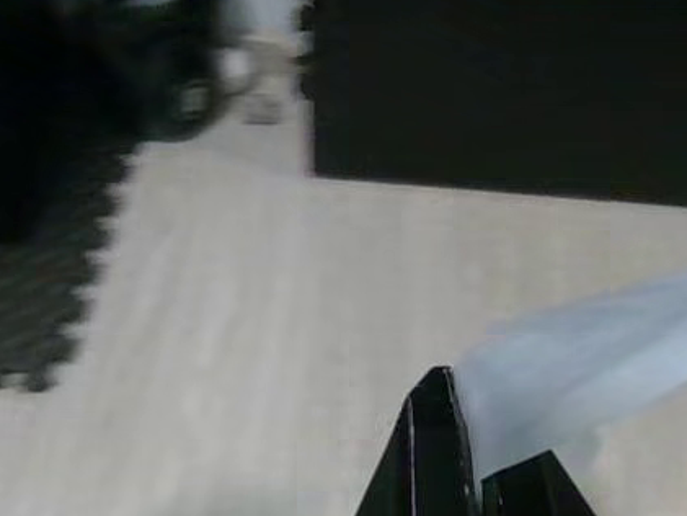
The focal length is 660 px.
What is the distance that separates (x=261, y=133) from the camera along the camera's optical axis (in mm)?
983

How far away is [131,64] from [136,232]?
210 mm

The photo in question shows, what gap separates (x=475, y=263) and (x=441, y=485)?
0.822 metres

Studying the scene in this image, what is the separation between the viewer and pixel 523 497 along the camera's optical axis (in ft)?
0.243

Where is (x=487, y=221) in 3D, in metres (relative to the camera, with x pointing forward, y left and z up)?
(0.917, -0.200, 0.050)

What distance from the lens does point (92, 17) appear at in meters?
0.836

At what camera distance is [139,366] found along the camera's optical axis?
80.5cm

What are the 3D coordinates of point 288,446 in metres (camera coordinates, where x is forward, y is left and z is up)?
(0.749, 0.062, -0.214)

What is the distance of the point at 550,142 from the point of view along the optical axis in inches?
32.95

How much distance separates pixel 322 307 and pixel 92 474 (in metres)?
0.320

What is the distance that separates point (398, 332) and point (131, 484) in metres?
0.351

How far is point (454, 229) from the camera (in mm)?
907

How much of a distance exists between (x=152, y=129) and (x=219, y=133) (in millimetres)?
90

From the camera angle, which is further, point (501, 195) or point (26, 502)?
point (501, 195)

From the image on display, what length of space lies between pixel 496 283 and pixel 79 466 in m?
0.544

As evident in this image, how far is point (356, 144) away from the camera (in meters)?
0.878

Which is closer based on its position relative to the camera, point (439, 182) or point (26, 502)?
point (26, 502)

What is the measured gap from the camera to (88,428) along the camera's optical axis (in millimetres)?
765

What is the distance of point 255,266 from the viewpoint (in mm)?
875

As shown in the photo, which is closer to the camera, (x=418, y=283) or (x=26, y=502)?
(x=26, y=502)

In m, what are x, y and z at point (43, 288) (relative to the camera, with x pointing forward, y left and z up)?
(0.854, 0.367, -0.039)
